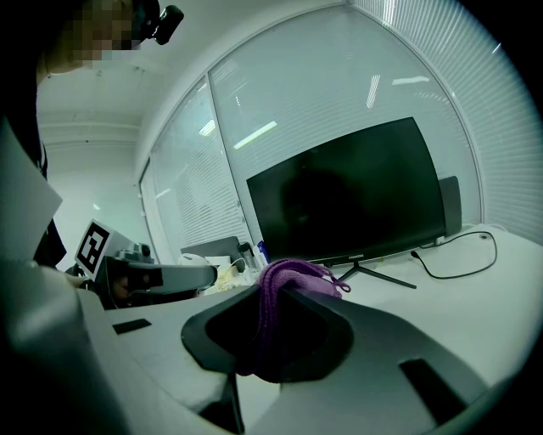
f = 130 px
I want to know how far the spot at 180,149 is from the camera.
(1) 932 mm (2) 469 mm (3) 236 mm
Answer: 1
How far into the scene is the spot at 285,105, counting from the camera?
(1) 515 mm (2) 1051 mm
Answer: 1
Which one's nearer, the spot at 156,254 or the spot at 258,99?
(1) the spot at 258,99 (2) the spot at 156,254
Answer: 1
Distance, the spot at 223,301 to the spot at 382,153?
(1) 464 mm (2) 932 mm
Answer: 1
